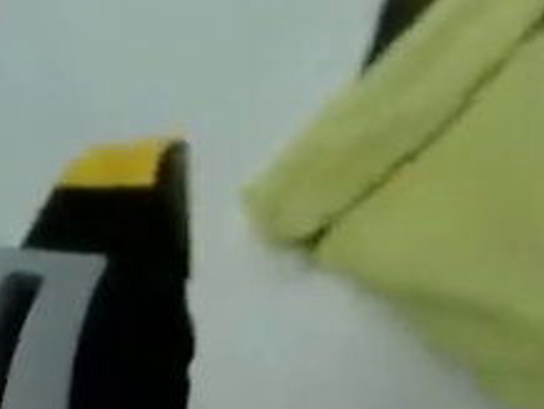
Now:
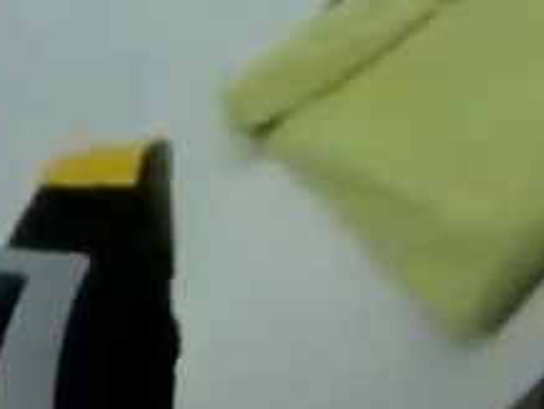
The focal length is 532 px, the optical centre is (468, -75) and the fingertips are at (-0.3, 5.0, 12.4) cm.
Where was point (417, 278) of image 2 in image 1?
[517, 398]
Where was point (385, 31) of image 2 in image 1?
[447, 91]
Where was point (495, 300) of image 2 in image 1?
out of view
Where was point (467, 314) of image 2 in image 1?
out of view
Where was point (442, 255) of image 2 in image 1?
out of view
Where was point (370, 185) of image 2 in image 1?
[446, 296]
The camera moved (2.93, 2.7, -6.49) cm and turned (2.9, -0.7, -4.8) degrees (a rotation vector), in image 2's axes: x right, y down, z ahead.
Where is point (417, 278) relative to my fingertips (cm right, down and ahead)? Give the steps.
Same point in image 1: (517, 398)
Lens distortion: too large to triangulate
Depth by eye ≈ 18.6 cm
Right of the camera ≈ -2.1 cm
Down from the camera ≈ 14.7 cm
From the fingertips = (right, down, depth) - fingertips = (-2.1, 14.7, 18.6) - (-0.3, 5.0, 12.4) = (-1.8, 9.7, 6.2) cm
Would the fingertips close on that exact spot? no
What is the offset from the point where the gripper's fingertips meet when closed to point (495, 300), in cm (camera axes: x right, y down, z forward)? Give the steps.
Same point in image 1: out of view, so can't triangulate
Depth by eye ≈ 17.9 cm
Right of the camera ≈ 1.1 cm
Down from the camera ≈ 15.5 cm
From the fingertips = (right, down, depth) - fingertips = (1.1, 15.5, 17.9) - (-0.3, 5.0, 12.4) = (1.4, 10.5, 5.5) cm
Would the fingertips close on that exact spot? no
